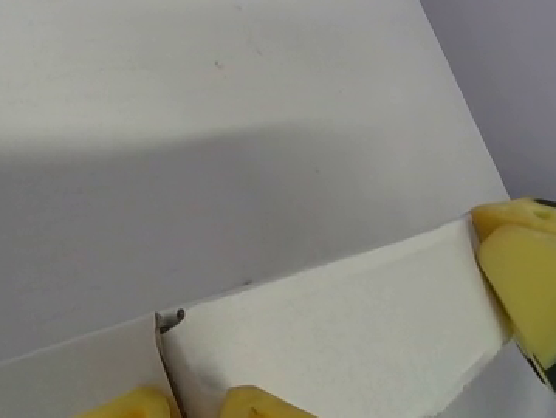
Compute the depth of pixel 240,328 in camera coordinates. 10.4 centimetres.
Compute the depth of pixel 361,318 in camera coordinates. 13.4 centimetres.
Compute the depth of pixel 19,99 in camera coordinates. 20.1 centimetres.
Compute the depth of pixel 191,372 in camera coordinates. 9.3 centimetres.
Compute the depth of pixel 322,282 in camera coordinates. 12.8 centimetres.
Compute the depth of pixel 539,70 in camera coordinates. 66.4 centimetres.
